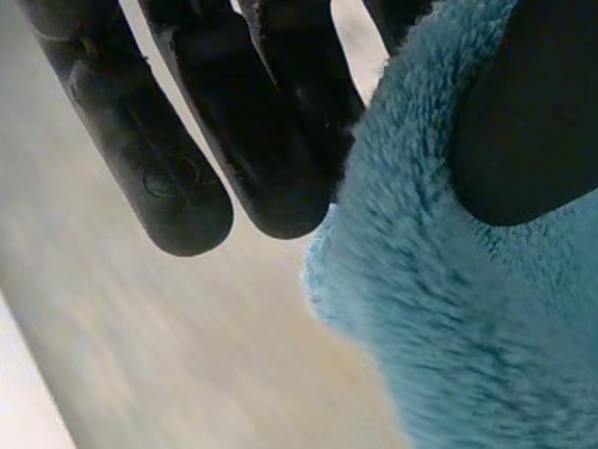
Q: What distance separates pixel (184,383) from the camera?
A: ~26.6 in
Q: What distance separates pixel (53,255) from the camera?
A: ~30.7 in
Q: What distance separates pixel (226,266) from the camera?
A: ~27.7 in
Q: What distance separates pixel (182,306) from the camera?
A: ~27.8 in
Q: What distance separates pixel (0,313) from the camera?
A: ~29.2 in
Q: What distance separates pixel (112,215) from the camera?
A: ~30.4 in
